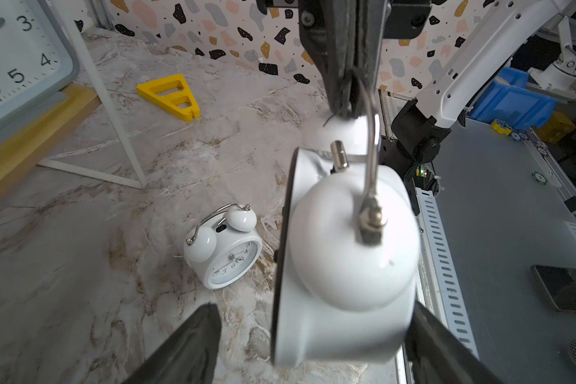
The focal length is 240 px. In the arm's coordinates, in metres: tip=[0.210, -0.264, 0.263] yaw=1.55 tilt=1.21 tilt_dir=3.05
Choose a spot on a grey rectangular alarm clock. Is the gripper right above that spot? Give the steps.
Grey rectangular alarm clock: at (21, 55)
Where the gripper would land: (311, 314)
Error right in the picture ≈ -0.245 m
Error up in the picture ≈ 0.184 m
Picture right, in the arm's axes = (cos(yaw), sin(yaw)) = (cos(1.55), sin(1.55)) = (0.021, 1.000)
Picture up, in the arm's axes = (-sin(yaw), cos(yaw)) = (-1.000, 0.021)
Move = error right × picture right + error up × picture up = -0.245 × (0.021, 1.000) + 0.184 × (-1.000, 0.021) = (-0.189, -0.241) m
Target = tip + move = (0.210, -0.264) + (-0.189, -0.241) = (0.021, -0.505) m
Length of the move = √((-0.189)² + (-0.241)²) = 0.306 m
Lined up (within 0.02 m)? 0.306 ≥ 0.02, so no
